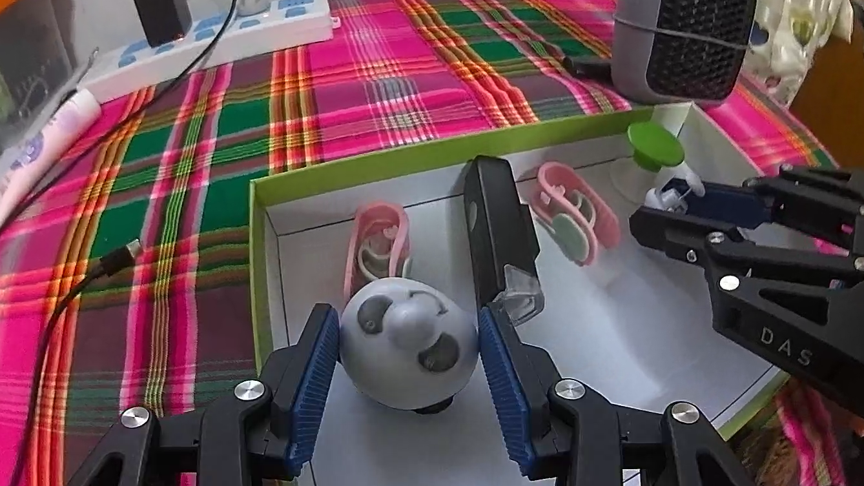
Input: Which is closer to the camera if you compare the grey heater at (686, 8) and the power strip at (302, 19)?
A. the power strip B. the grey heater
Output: B.
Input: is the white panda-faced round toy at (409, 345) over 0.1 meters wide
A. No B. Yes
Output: A.
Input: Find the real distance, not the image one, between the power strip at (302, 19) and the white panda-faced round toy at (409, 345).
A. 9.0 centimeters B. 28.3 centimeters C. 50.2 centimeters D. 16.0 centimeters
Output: B.
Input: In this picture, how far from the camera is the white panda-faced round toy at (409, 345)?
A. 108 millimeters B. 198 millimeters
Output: A.
